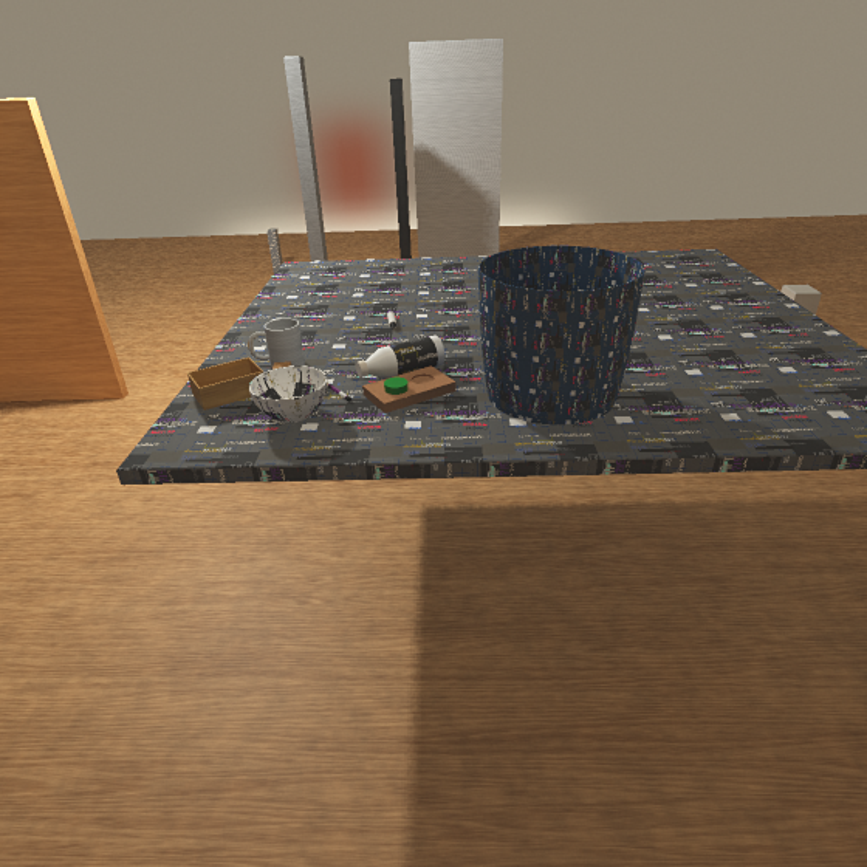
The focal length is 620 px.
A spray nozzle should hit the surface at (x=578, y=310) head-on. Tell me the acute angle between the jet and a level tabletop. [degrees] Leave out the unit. 1
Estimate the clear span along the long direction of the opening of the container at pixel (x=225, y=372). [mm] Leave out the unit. 110
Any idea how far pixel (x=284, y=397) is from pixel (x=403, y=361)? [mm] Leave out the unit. 224
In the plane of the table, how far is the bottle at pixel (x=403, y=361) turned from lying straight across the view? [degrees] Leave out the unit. 28
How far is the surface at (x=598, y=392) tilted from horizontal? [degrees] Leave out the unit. 83
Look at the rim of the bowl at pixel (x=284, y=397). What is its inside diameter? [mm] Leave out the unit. 125
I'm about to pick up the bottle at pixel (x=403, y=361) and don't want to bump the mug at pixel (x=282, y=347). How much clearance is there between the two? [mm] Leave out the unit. 136
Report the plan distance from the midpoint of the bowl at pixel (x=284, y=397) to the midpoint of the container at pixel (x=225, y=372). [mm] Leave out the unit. 159
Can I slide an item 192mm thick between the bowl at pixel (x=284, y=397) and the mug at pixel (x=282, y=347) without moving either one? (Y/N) N
